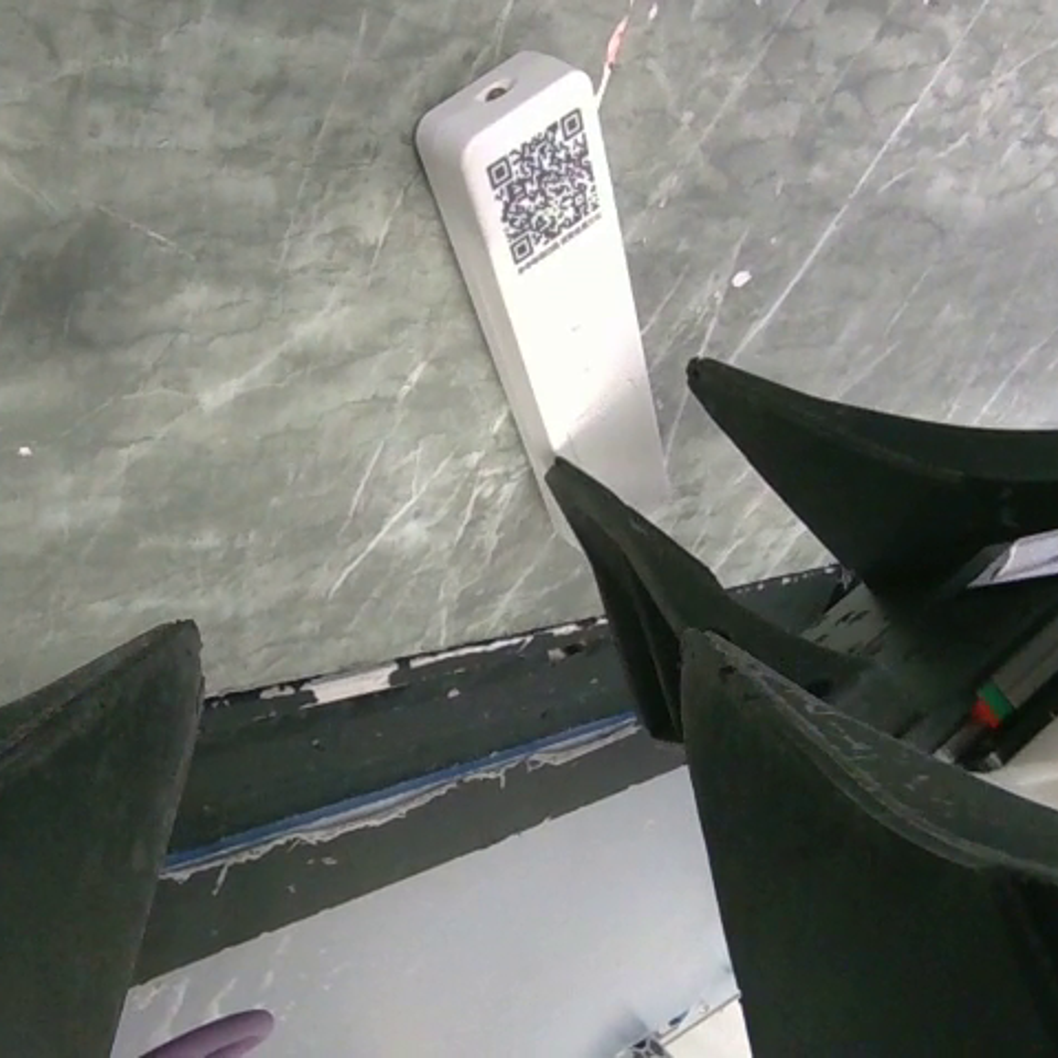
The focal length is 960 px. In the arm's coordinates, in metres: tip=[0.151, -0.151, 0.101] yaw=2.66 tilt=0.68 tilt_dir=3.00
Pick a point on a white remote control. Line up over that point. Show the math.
White remote control: pixel (514, 159)
Going straight down, the gripper lands at: (191, 396)
Offset right in the picture ≈ 0.069 m
Offset up in the picture ≈ 0.044 m
Picture right, in the arm's axes = (cos(yaw), sin(yaw)) = (cos(2.66), sin(2.66)) = (-0.886, 0.463)
Picture up, in the arm's axes = (-sin(yaw), cos(yaw)) = (-0.463, -0.886)
Move = offset right × picture right + offset up × picture up = 0.069 × (-0.886, 0.463) + 0.044 × (-0.463, -0.886) = (-0.082, -0.007) m
Goal = tip + move = (0.151, -0.151) + (-0.082, -0.007) = (0.069, -0.158) m
Distance to move = √((-0.082)² + (-0.007)²) = 0.082 m
Lined up already (within 0.02 m)? 0.082 ≥ 0.02, so no
